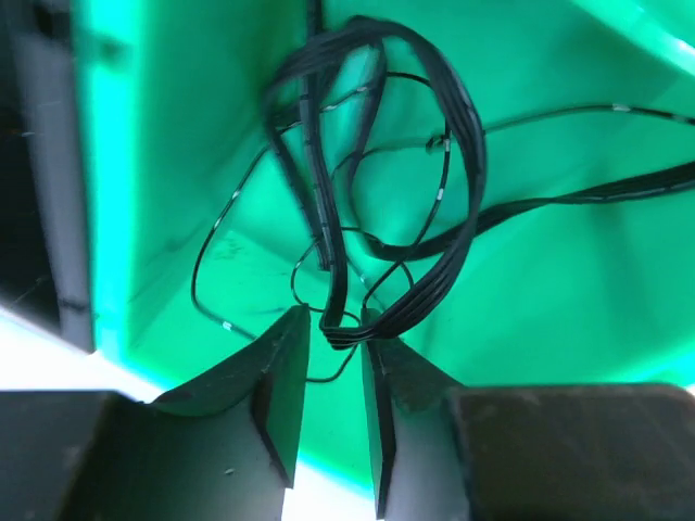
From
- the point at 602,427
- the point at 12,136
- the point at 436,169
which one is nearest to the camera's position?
the point at 602,427

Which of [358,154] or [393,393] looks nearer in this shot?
[393,393]

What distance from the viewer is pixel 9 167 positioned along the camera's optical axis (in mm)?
169

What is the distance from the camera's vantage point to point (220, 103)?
11.3cm

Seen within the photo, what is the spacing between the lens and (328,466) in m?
0.160

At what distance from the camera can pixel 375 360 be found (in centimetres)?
9.5

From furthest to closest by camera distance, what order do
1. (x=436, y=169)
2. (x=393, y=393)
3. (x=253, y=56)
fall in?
(x=436, y=169) > (x=253, y=56) > (x=393, y=393)

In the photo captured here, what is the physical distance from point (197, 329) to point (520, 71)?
14.4cm

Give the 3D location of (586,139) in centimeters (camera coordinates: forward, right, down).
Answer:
(12.9, 7.2, -3.9)

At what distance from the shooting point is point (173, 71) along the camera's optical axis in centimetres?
8.4

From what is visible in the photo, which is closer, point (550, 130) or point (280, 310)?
point (550, 130)

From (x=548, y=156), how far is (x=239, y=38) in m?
0.099

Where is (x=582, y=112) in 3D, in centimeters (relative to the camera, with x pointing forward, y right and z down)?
(12.4, 6.9, -4.6)

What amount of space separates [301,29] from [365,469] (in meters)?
0.153

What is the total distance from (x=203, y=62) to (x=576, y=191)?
0.118 metres

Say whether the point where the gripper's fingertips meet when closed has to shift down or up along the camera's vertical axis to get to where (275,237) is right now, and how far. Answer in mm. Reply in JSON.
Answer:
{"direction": "up", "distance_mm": 30}

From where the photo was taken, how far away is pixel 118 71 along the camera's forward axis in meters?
0.074

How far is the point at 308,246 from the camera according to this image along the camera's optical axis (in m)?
0.194

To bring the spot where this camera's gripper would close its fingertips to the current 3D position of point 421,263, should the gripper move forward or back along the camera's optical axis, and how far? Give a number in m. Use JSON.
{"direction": "forward", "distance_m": 0.029}

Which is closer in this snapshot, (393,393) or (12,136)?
(393,393)

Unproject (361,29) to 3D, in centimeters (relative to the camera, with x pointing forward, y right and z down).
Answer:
(12.0, 0.3, -6.7)

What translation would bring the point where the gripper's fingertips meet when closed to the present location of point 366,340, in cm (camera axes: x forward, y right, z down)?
(-2.8, 1.0, 0.5)

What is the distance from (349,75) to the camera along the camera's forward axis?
5.35 inches

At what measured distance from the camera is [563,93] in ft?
0.403

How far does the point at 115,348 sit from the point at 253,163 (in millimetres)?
86

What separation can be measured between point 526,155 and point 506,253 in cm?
4.1

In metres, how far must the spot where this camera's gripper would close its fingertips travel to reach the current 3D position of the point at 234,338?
0.049
